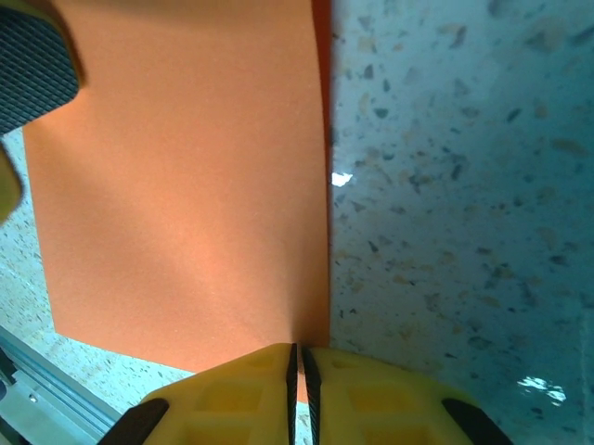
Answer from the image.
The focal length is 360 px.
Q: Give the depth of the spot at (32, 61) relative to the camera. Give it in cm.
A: 7.5 cm
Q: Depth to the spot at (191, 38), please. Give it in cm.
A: 6.2 cm
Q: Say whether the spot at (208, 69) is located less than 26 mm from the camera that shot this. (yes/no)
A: No
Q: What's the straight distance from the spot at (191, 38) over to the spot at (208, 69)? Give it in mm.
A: 6 mm
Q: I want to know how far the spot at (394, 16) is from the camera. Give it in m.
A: 0.045 m
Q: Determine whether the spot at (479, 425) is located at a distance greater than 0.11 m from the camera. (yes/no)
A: No
